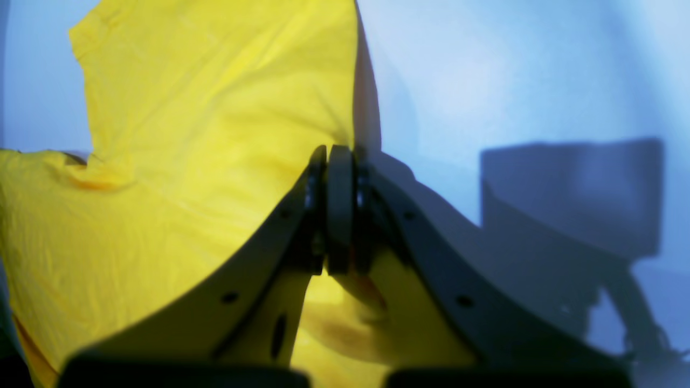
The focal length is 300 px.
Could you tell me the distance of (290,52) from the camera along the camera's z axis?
0.134m

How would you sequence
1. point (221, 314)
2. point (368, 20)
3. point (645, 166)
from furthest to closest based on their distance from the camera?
point (368, 20)
point (645, 166)
point (221, 314)

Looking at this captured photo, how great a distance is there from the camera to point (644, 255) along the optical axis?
88 millimetres

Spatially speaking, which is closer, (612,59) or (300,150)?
(612,59)

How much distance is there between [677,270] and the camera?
8.5cm

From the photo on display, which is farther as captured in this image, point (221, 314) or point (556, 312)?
point (556, 312)

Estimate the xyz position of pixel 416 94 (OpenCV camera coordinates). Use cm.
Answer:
(2.7, -3.8, 11.3)

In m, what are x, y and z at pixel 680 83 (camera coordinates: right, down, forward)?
(0.092, -0.031, 0.079)

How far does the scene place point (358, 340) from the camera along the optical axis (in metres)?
0.135

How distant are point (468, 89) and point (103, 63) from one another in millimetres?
238

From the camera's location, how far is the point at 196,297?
0.058 meters

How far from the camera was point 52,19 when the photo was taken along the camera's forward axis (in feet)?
0.778

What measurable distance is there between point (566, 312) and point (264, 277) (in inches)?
3.97

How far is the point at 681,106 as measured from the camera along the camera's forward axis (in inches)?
3.14

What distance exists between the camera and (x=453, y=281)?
0.063 m

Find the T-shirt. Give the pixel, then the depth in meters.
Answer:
[188,134], 0.168 meters

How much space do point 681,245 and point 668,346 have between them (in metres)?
0.032
